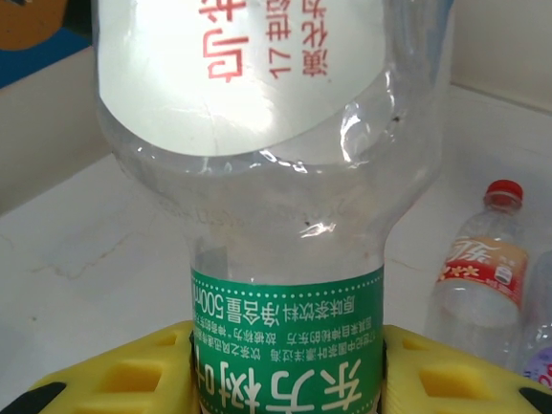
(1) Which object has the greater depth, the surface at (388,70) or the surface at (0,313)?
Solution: the surface at (0,313)
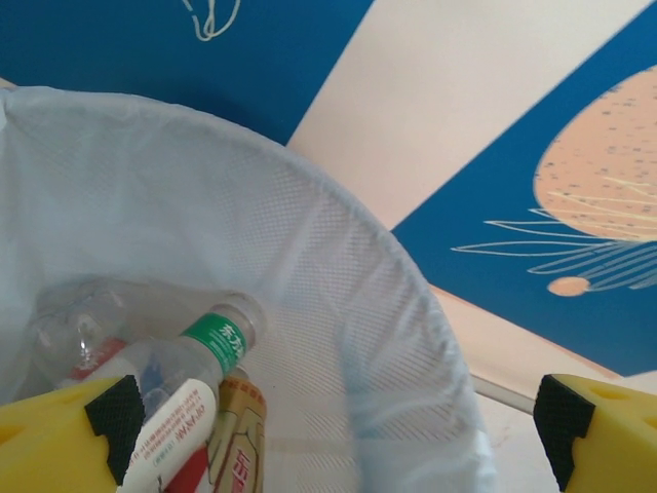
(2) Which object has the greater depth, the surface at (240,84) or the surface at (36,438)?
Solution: the surface at (240,84)
